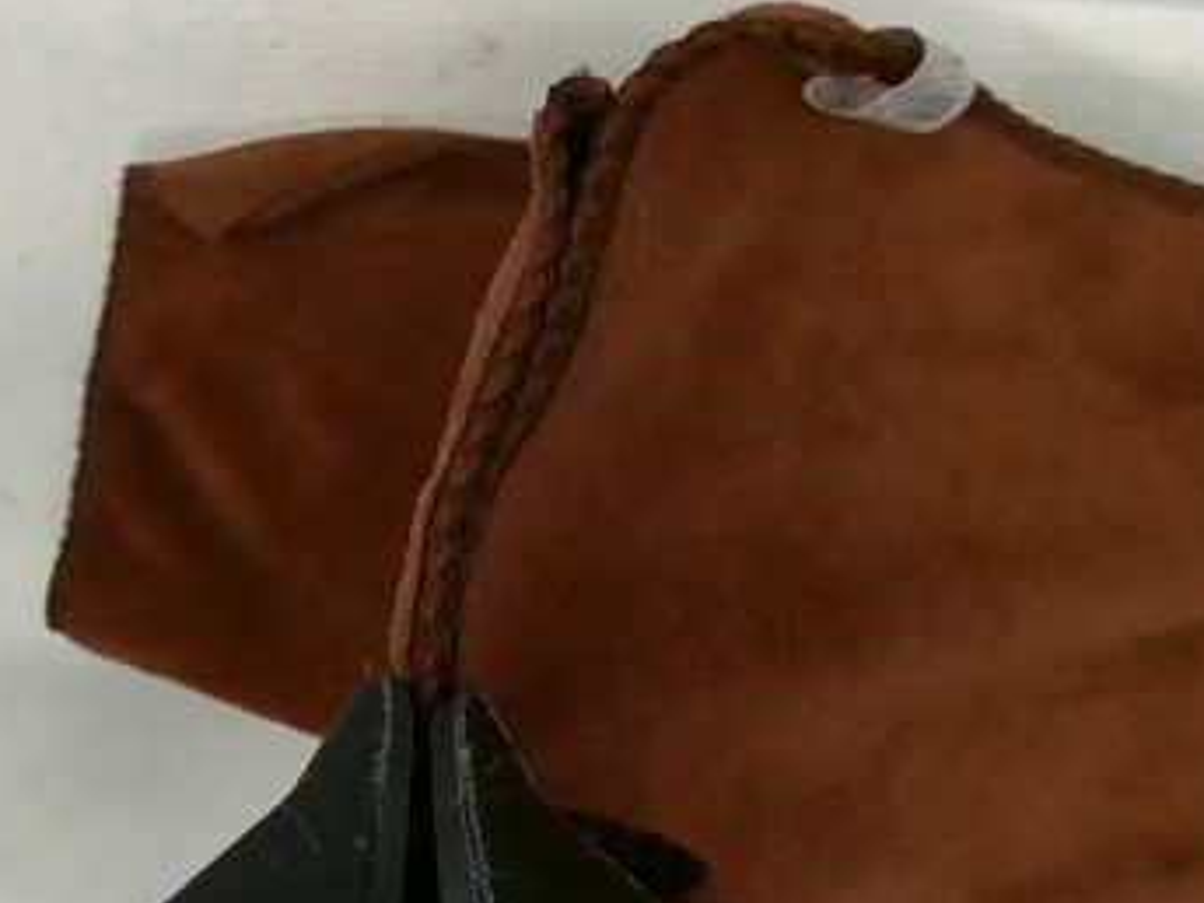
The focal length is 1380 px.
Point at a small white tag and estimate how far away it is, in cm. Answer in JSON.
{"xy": [936, 96], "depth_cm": 24.6}
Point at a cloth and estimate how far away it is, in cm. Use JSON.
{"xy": [981, 526], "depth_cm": 26.9}
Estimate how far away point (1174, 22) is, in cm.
23.6
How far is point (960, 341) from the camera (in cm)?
26.0
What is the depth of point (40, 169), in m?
0.30
